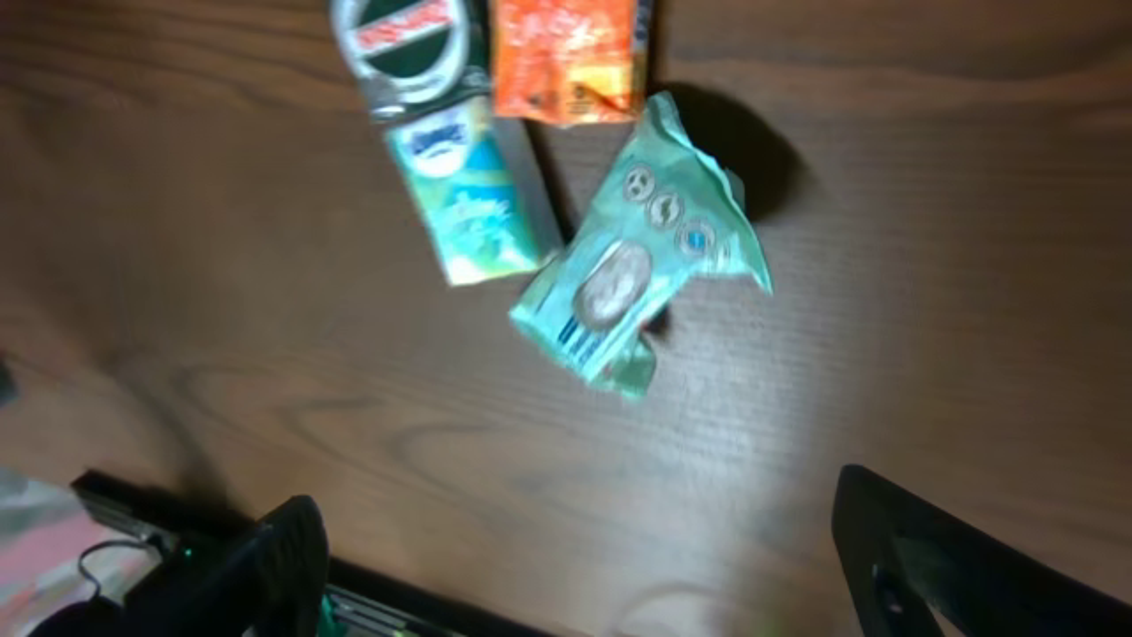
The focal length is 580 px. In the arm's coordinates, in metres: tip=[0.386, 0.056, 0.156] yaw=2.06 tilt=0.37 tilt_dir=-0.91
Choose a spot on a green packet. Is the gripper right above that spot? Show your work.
Green packet: pixel (665, 232)
Going straight down, the gripper lands at: (696, 255)
Offset right in the image ≈ -0.012 m
Offset up in the image ≈ 0.005 m
Image right, in the arm's axes = (cos(yaw), sin(yaw)) = (cos(2.06), sin(2.06)) = (-0.470, 0.883)
Image up, in the arm's axes = (-sin(yaw), cos(yaw)) = (-0.883, -0.470)
Move = offset right × image right + offset up × image up = -0.012 × (-0.470, 0.883) + 0.005 × (-0.883, -0.470) = (0.001, -0.013) m
Target = tip + move = (0.386, 0.056) + (0.001, -0.013) = (0.387, 0.043) m
Length of the move = √(0.001² + (-0.013)²) = 0.013 m
Lined up (within 0.02 m)? 0.013 < 0.02, so yes
